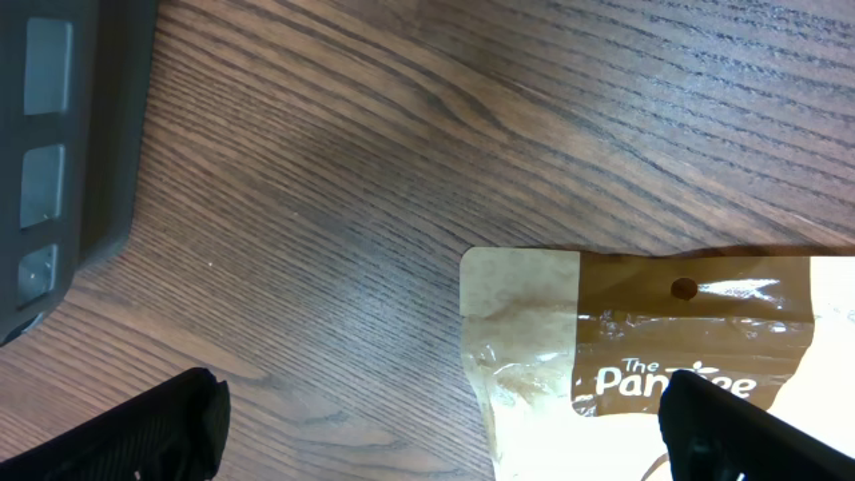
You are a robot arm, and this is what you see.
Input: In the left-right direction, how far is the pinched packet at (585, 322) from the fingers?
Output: That's 5.6 cm right.
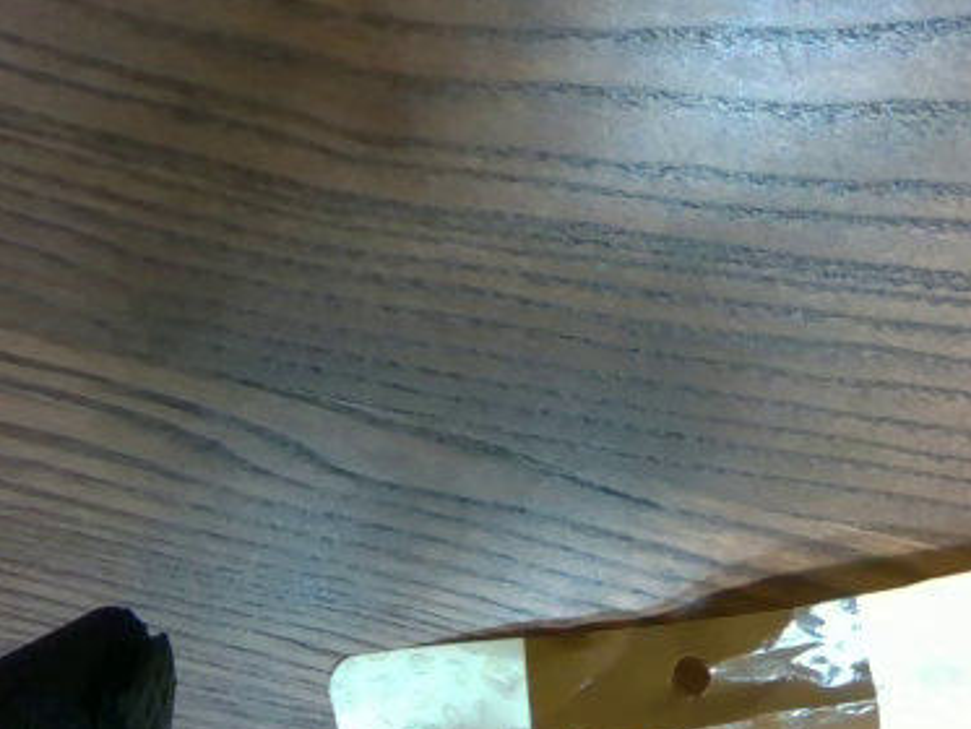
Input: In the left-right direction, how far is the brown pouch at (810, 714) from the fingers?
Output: That's 5.1 cm right.
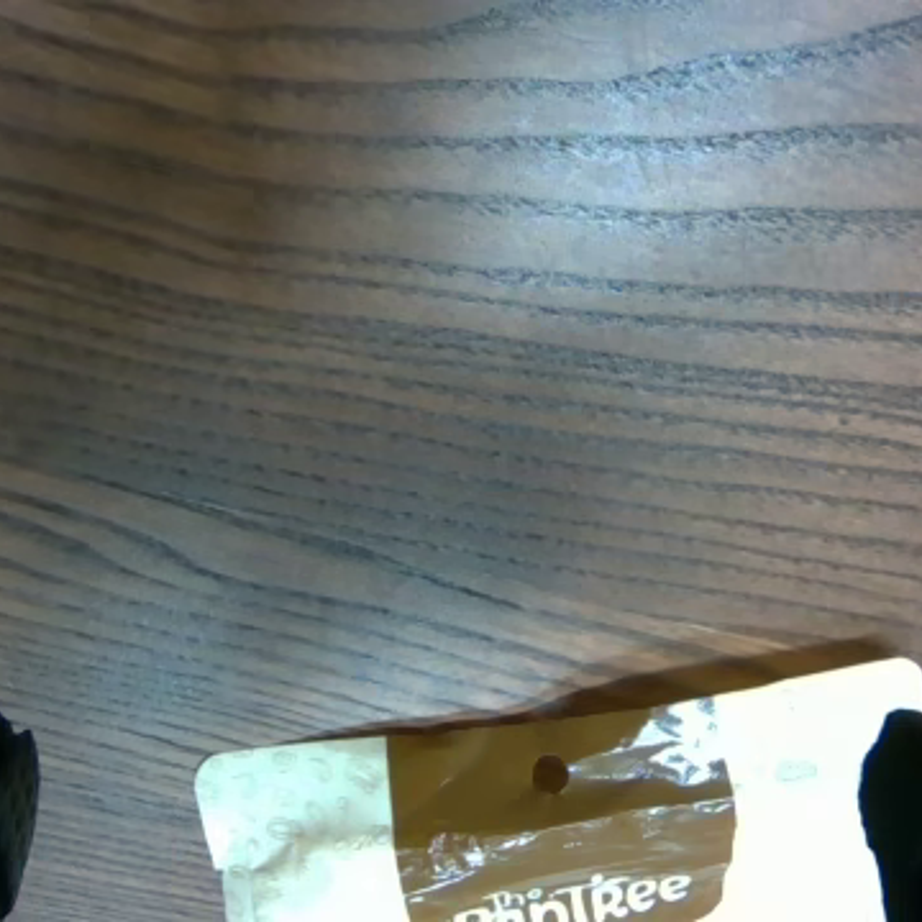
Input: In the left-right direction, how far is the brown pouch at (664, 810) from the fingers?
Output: That's 5.1 cm right.
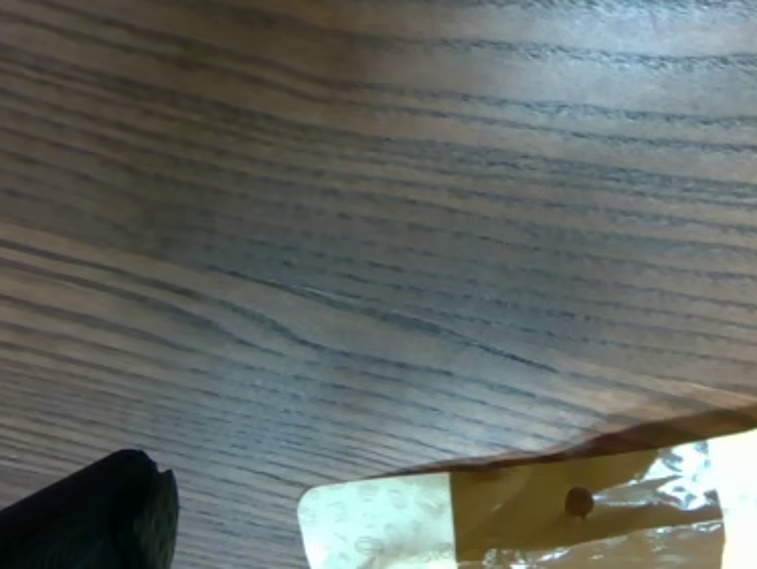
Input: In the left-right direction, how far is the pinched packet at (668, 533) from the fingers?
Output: That's 5.1 cm right.
